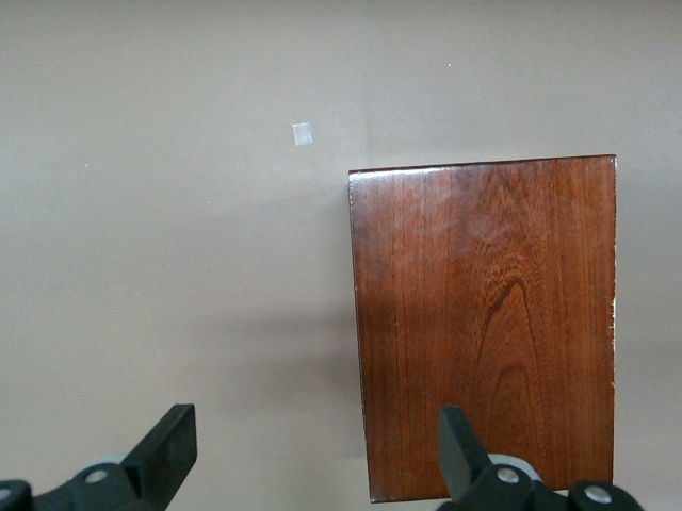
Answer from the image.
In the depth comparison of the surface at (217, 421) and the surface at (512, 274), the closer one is the surface at (512, 274).
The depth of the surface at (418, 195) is 0.390 metres.
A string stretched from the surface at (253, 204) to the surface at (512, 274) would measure 0.366 metres.
